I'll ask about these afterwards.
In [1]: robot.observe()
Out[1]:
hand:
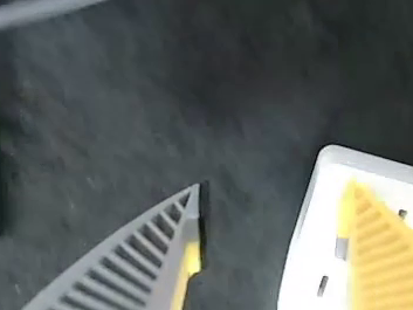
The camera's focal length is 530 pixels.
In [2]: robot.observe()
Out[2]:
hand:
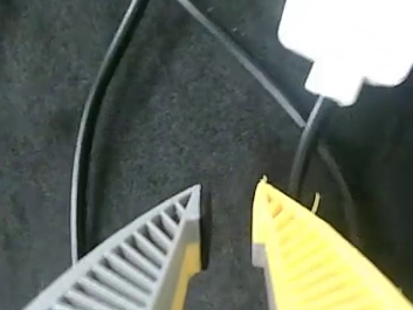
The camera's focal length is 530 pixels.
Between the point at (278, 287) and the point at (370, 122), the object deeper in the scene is the point at (370, 122).
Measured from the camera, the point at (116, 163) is 15.8 centimetres away.
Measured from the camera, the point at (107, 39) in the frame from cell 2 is 15.7 centimetres away.
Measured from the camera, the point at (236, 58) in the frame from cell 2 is 14.5 centimetres away.
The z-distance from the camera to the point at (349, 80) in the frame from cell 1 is 13.0 centimetres.
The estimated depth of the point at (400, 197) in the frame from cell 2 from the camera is 13.2 centimetres.
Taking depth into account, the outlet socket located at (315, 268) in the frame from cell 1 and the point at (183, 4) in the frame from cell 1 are 7.5 centimetres apart.
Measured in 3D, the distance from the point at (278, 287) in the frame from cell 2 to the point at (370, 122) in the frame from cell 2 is 5.5 centimetres.
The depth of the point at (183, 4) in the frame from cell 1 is 12.8 centimetres.
